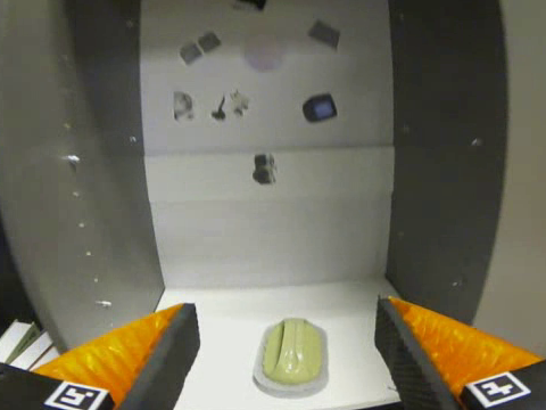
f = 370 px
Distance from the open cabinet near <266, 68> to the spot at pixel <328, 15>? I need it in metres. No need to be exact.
0.13 metres or so.
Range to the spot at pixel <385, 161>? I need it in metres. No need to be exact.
The depth is 0.52 metres.
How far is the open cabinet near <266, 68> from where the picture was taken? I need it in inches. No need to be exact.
19 inches from the camera.
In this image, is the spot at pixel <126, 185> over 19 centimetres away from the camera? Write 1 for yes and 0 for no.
1
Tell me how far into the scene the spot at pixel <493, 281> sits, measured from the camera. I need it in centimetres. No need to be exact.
Close to 29 centimetres.
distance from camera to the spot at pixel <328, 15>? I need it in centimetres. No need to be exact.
Roughly 45 centimetres.
